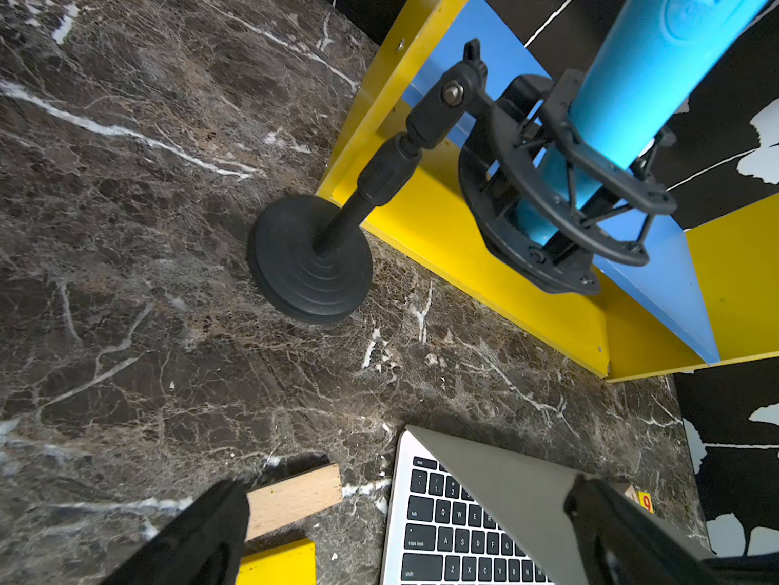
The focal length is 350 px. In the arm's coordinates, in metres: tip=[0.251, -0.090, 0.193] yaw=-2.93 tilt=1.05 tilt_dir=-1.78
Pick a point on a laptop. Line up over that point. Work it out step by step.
Laptop: at (480, 550)
Where the gripper would land: (249, 483)
Offset right in the picture: about 0.208 m
Offset up in the picture: about -0.053 m
Picture right, in the arm's axes = (cos(yaw), sin(yaw)) = (cos(-2.93), sin(-2.93)) = (-0.978, -0.210)
Picture up, in the arm's axes = (-sin(yaw), cos(yaw)) = (0.210, -0.978)
Move = offset right * picture right + offset up * picture up = 0.208 * (-0.978, -0.210) + (-0.053) * (0.210, -0.978) = (-0.215, 0.008) m
Target = tip + move = (0.251, -0.090) + (-0.215, 0.008) = (0.036, -0.082) m
Length of the move = sqrt((-0.215)^2 + 0.008^2) = 0.215 m
Lined up before moving (within 0.02 m)? 0.215 >= 0.02, so no
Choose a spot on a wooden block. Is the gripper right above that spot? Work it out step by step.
Wooden block: at (285, 502)
Where the gripper would land: (249, 483)
Offset right in the picture: about 0.021 m
Offset up in the picture: about -0.010 m
Picture right, in the arm's axes = (cos(yaw), sin(yaw)) = (cos(-2.93), sin(-2.93)) = (-0.978, -0.210)
Picture up, in the arm's axes = (-sin(yaw), cos(yaw)) = (0.210, -0.978)
Move = offset right * picture right + offset up * picture up = 0.021 * (-0.978, -0.210) + (-0.010) * (0.210, -0.978) = (-0.023, 0.005) m
Target = tip + move = (0.251, -0.090) + (-0.023, 0.005) = (0.228, -0.085) m
Length of the move = sqrt((-0.023)^2 + 0.005^2) = 0.024 m
Lined up (within 0.02 m)? 0.024 >= 0.02, so no
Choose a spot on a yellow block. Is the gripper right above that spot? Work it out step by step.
Yellow block: at (275, 581)
Where the gripper would land: (249, 483)
Offset right in the picture: about 0.022 m
Offset up in the picture: about -0.050 m
Picture right, in the arm's axes = (cos(yaw), sin(yaw)) = (cos(-2.93), sin(-2.93)) = (-0.978, -0.210)
Picture up, in the arm's axes = (-sin(yaw), cos(yaw)) = (0.210, -0.978)
Move = offset right * picture right + offset up * picture up = 0.022 * (-0.978, -0.210) + (-0.050) * (0.210, -0.978) = (-0.032, 0.044) m
Target = tip + move = (0.251, -0.090) + (-0.032, 0.044) = (0.219, -0.046) m
Length of the move = sqrt((-0.032)^2 + 0.044^2) = 0.054 m
Lined up (within 0.02 m)? 0.054 >= 0.02, so no
